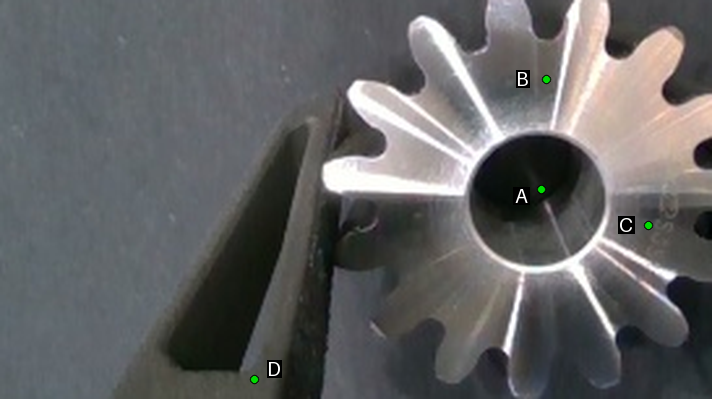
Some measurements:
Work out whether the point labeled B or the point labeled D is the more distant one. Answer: the point labeled B
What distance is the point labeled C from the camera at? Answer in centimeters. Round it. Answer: about 10 centimeters
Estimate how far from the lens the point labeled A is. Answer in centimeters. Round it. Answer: about 11 centimeters
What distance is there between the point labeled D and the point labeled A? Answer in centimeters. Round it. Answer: about 5 centimeters
